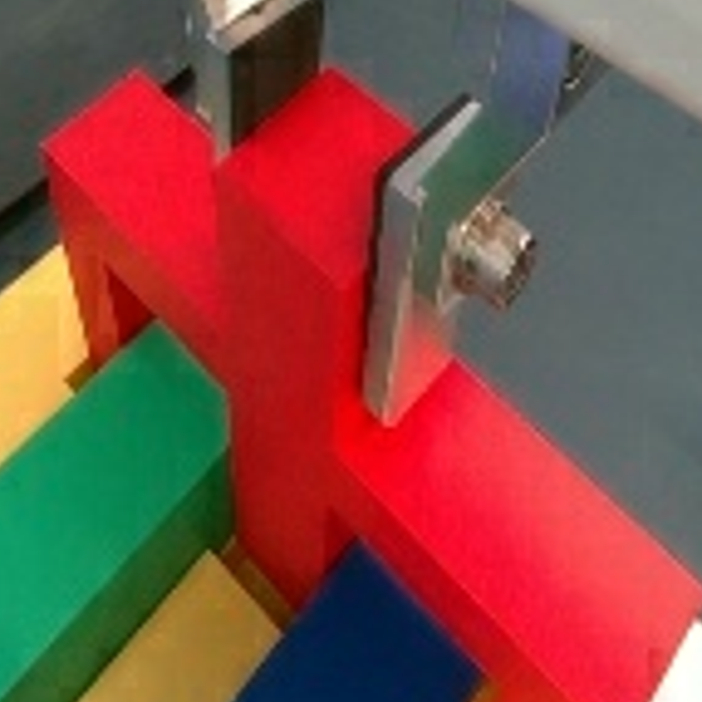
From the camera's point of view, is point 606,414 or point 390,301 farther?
point 606,414

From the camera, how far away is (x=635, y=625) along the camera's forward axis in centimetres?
13.1

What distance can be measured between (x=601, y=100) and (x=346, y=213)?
327 millimetres

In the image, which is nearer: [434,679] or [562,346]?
[434,679]

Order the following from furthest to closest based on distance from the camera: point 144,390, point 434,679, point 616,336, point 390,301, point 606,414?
point 616,336 → point 606,414 → point 144,390 → point 434,679 → point 390,301

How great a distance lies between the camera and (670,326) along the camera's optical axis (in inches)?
13.55

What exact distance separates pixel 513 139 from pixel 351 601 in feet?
0.29

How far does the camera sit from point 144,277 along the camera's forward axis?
0.17 metres

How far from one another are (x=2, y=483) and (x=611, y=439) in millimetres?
228

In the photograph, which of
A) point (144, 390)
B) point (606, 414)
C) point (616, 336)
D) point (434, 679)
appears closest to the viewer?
point (434, 679)

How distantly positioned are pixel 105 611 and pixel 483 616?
92mm

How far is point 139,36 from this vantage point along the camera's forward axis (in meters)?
0.36

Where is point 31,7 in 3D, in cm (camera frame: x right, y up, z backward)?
(-13.7, 11.0, -32.9)

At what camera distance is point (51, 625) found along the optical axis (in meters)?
0.16

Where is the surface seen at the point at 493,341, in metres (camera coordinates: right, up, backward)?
(0.058, 0.002, -0.328)

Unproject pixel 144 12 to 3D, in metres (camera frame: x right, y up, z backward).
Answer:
(-0.097, 0.118, -0.365)

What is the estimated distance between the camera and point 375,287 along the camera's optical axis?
124mm

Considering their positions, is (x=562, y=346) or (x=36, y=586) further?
(x=562, y=346)

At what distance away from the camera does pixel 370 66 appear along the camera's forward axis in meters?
0.41

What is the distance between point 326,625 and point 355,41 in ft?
1.00

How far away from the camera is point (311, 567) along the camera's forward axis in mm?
182

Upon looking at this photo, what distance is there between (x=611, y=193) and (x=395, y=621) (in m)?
0.26

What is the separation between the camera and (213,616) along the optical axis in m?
0.20
